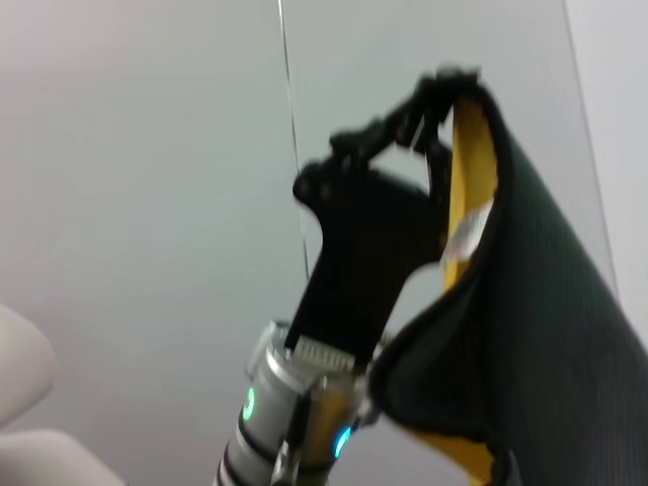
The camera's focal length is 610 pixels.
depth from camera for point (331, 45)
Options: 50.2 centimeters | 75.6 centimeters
75.6 centimeters
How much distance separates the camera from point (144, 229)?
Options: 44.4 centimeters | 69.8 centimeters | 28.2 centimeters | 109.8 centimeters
69.8 centimeters
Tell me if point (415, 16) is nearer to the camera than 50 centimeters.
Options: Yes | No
No
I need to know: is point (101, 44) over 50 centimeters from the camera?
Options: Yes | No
Yes
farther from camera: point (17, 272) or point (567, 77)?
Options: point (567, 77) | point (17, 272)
point (567, 77)
